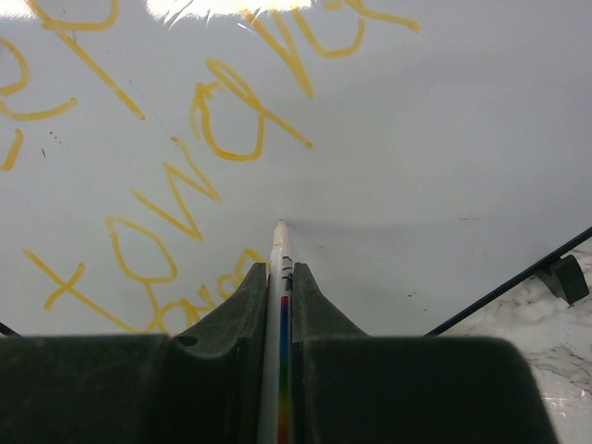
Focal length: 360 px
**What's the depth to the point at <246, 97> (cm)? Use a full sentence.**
Along the camera's viewing axis, the point at <246, 97> is 16.5 centimetres out.

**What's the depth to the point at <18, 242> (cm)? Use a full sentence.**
Looking through the camera, the point at <18, 242> is about 18.4 centimetres away.

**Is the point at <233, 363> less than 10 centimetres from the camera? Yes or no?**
yes

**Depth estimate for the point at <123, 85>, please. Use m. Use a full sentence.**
Measured from the camera, the point at <123, 85> is 0.160 metres away.

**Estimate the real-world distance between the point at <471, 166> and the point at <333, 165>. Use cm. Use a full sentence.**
The Euclidean distance from the point at <471, 166> to the point at <333, 165> measures 7.2 centimetres.

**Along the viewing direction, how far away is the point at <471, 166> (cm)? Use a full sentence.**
Seen from the camera, the point at <471, 166> lies at a depth of 18.7 centimetres.

